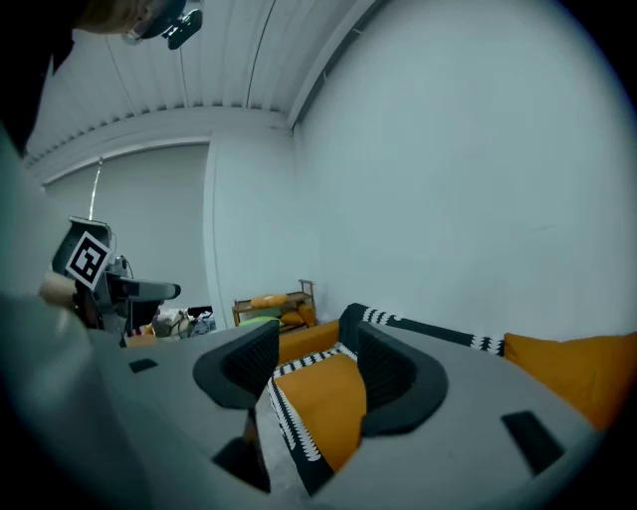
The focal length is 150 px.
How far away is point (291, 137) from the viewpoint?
5.414 ft

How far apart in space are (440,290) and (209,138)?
2.445m

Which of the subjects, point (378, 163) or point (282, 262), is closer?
point (378, 163)

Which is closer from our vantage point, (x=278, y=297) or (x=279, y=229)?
(x=278, y=297)

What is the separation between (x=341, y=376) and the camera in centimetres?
53.4

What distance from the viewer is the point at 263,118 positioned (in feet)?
4.879

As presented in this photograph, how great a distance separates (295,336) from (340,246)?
2.257 ft

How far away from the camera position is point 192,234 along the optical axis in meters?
1.248

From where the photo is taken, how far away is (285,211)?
1.550 m

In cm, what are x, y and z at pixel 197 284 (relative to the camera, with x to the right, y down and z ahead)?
(-121.6, 31.6, 124.3)

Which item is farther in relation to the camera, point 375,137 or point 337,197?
point 337,197

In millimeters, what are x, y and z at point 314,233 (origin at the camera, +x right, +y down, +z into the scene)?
(-59, -189, 1486)

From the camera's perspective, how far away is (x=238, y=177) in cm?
136.1

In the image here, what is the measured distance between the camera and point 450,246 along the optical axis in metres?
0.462

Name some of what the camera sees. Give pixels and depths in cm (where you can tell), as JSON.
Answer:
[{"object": "shelf", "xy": [273, 305], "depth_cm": 109.1}, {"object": "cushion", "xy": [333, 399]}]

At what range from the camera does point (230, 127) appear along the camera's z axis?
51.75 inches

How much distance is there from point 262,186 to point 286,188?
0.261 m

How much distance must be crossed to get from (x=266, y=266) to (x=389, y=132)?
4.655 feet
